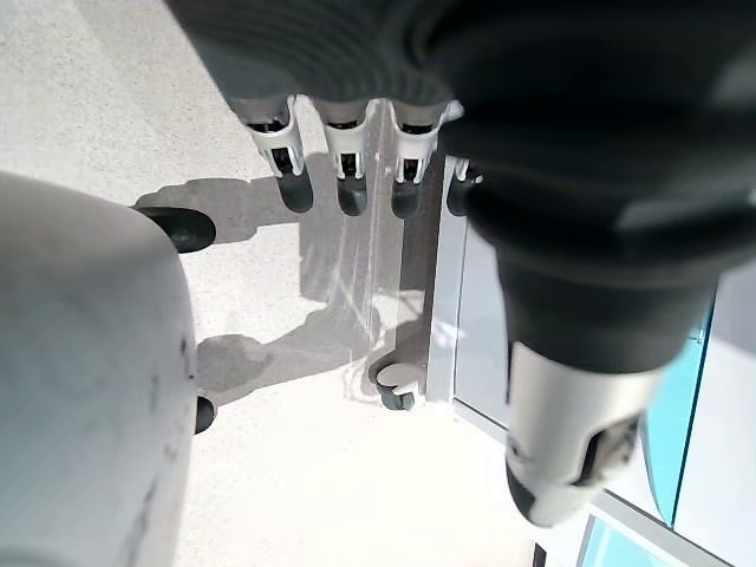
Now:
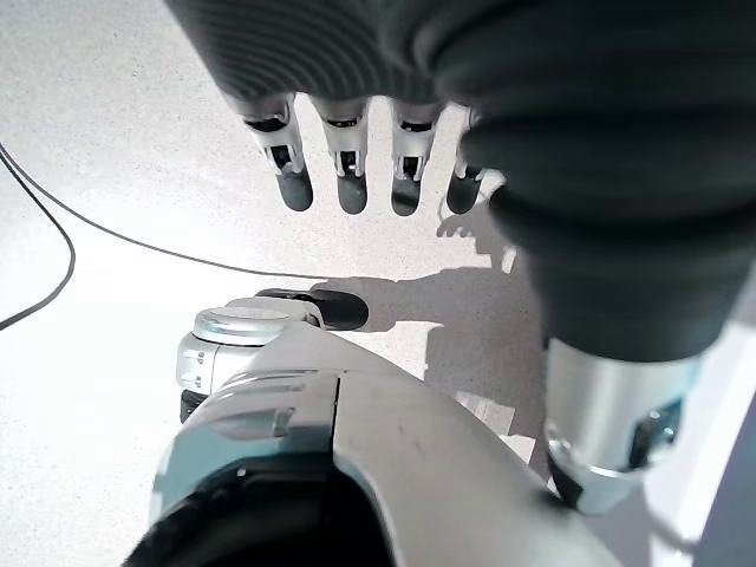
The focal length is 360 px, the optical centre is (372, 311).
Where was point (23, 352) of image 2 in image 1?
out of view
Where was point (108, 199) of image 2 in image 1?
out of view
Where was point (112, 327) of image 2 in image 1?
out of view
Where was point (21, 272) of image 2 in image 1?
out of view
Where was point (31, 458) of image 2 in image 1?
out of view
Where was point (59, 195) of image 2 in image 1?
out of view
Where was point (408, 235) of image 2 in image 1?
[226, 122]
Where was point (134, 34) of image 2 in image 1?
out of view
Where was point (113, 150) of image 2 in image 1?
out of view
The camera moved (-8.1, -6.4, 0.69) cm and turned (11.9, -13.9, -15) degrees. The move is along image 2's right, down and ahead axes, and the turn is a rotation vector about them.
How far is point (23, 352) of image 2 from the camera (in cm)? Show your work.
Match in image 1: out of view, so can't triangulate
Estimated depth: about 57.8 cm
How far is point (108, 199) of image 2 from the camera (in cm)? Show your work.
Match in image 1: out of view, so can't triangulate
Estimated depth: about 59.0 cm
